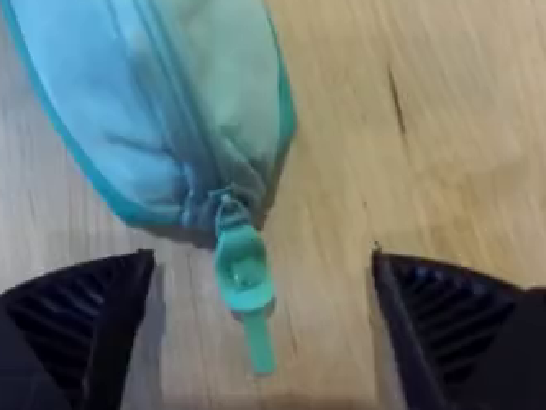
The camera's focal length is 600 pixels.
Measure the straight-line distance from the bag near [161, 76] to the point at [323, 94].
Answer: 10.6cm
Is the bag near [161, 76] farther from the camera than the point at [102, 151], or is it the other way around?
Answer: the point at [102, 151]
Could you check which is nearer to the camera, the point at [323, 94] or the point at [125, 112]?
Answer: the point at [125, 112]
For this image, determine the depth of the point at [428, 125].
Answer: 24.5cm
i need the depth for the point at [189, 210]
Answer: 18.8cm
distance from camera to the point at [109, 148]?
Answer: 18.7cm
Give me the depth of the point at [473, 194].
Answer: 23.9cm
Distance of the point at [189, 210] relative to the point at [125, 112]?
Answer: 3.9cm
